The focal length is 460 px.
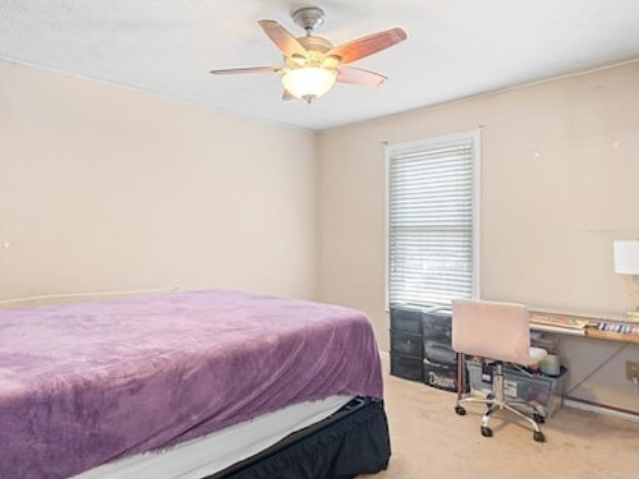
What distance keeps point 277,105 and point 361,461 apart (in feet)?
10.2

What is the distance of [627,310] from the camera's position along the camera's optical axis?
3470 millimetres

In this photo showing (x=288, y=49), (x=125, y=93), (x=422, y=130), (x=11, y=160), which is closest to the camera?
(x=288, y=49)

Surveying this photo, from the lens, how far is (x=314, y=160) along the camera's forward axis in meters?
5.42

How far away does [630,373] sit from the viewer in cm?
348

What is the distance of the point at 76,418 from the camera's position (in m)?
1.37

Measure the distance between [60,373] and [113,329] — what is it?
29.1 inches

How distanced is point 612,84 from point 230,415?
3492 millimetres

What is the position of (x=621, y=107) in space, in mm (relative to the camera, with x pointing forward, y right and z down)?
(3551, 2090, -921)

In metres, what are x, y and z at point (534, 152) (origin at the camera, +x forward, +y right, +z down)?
(3.93, 1.69, -0.68)

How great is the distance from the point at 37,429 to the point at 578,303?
370cm

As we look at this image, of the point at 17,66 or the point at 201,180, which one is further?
the point at 201,180

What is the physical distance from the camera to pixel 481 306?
10.7 feet

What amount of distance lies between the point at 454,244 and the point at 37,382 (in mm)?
3750

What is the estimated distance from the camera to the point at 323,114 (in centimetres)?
469

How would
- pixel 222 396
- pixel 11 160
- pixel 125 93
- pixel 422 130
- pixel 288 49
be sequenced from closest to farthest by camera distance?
pixel 222 396 < pixel 288 49 < pixel 11 160 < pixel 125 93 < pixel 422 130

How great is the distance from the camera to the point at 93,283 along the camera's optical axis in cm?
341

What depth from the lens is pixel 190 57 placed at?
121 inches

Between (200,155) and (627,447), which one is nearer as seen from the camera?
(627,447)

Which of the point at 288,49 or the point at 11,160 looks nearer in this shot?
the point at 288,49

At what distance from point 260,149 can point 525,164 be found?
2436mm

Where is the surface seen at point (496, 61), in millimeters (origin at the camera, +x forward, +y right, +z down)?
(3405, 1199, -1222)

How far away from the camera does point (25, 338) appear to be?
6.35ft
